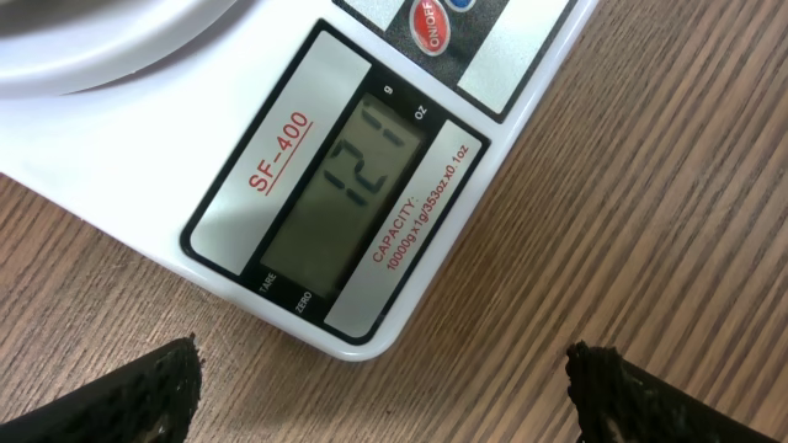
- To pick up the display, how wide is it across?
- 0.8 inches
- real length of the display?
- 2.0 inches
- From where this photo was taken, how far away is the display?
- 4.1 inches
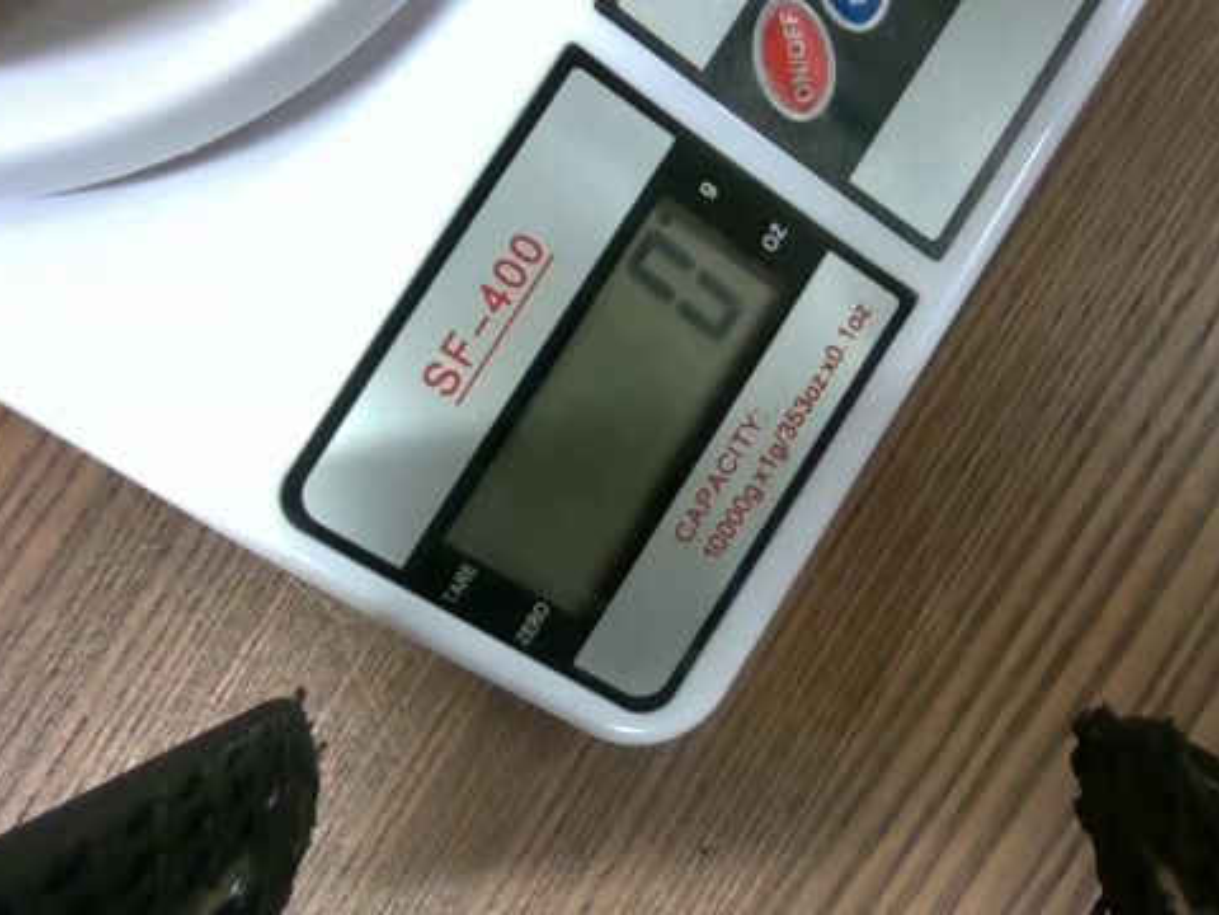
- From where this photo was taken, how far away is the display?
- 4.2 inches
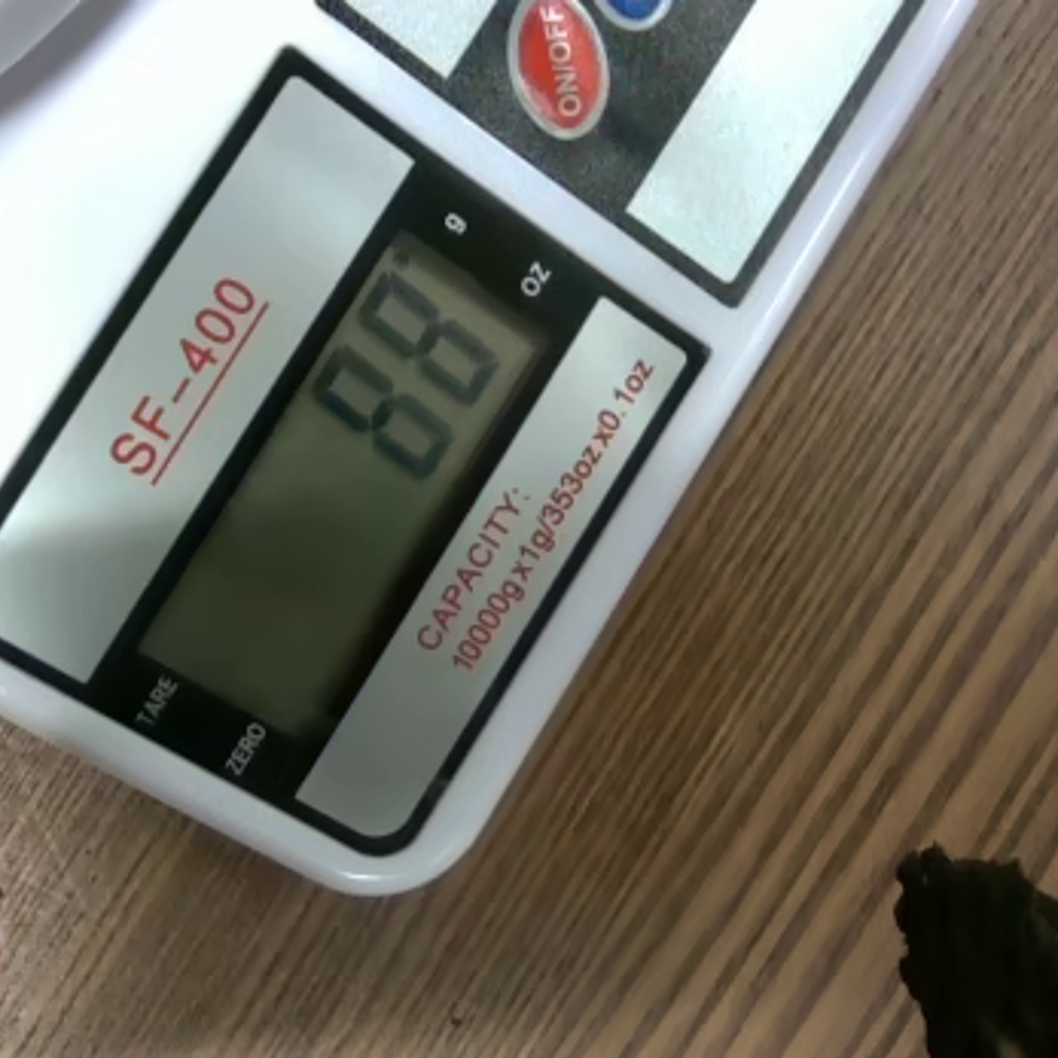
- From where this photo was taken, how far away is the display at x=269, y=626?
- 4.1 inches
